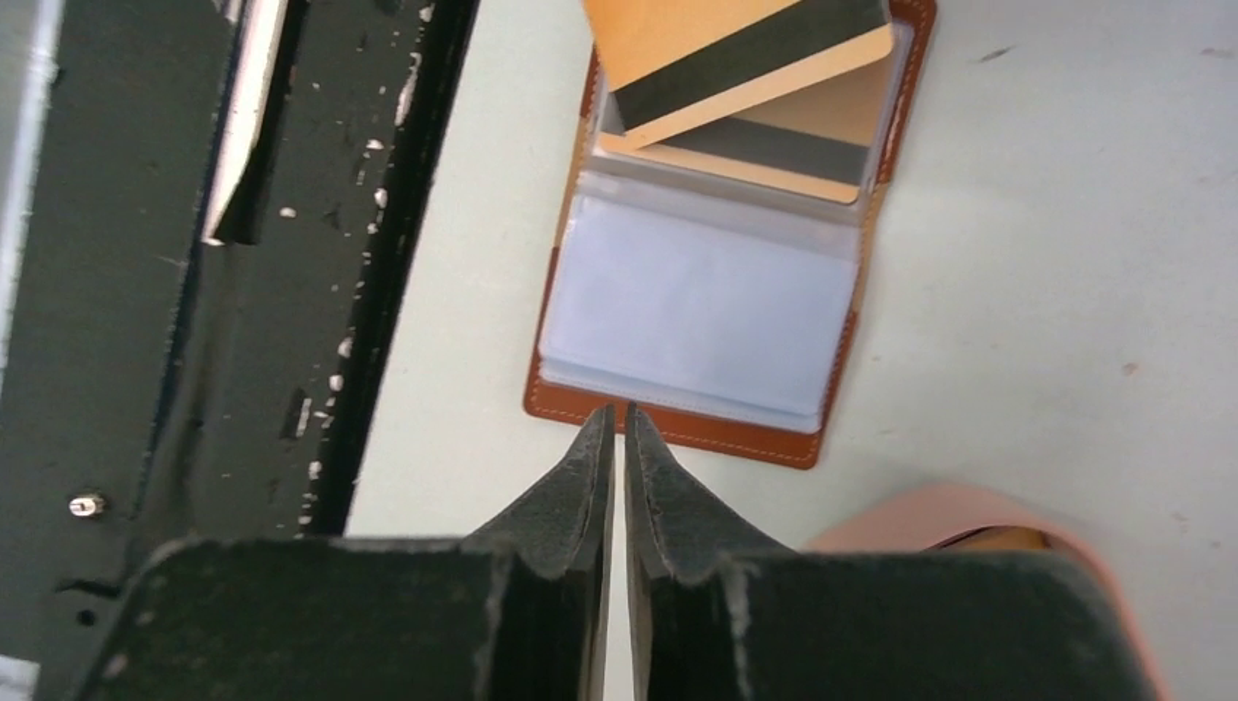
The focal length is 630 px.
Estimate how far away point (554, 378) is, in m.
0.208
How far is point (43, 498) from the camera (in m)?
0.226
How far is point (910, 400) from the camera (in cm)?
21.8
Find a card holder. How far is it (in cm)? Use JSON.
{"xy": [711, 251], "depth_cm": 20.5}
